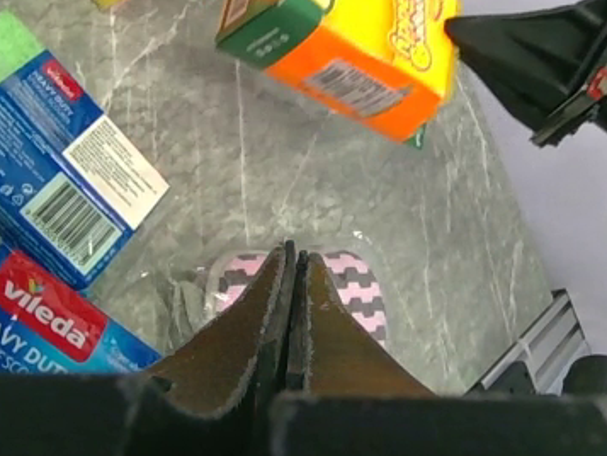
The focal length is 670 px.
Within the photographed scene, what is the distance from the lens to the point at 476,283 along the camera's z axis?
2.251 ft

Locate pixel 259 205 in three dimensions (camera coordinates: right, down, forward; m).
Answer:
(-0.031, -0.017, 0.481)

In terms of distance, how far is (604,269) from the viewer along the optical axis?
2.655 ft

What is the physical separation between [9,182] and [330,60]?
6.49 inches

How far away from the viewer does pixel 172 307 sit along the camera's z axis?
39.1 cm

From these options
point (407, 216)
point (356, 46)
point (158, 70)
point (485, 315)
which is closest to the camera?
point (356, 46)

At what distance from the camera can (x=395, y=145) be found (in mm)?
640

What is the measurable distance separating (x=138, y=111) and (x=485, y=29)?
0.720 feet

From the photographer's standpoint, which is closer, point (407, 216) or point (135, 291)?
point (135, 291)

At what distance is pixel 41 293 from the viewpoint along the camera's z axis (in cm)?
27.8

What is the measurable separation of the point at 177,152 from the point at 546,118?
0.23m

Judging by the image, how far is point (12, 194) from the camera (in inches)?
11.15

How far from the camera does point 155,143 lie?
0.43 meters

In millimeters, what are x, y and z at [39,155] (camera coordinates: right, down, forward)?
(-117, -32, 297)

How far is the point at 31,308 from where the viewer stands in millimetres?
274

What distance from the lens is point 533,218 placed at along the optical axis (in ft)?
2.75

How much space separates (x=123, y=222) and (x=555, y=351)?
615mm

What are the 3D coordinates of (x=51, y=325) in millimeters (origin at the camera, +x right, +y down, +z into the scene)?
(-103, 40, 277)

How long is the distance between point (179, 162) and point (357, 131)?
21.3cm

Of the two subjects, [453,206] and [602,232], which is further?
[602,232]

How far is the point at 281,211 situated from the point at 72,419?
1.521ft

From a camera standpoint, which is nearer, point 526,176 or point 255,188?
point 255,188

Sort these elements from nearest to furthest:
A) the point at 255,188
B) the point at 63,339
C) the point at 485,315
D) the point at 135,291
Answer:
the point at 63,339 < the point at 135,291 < the point at 255,188 < the point at 485,315
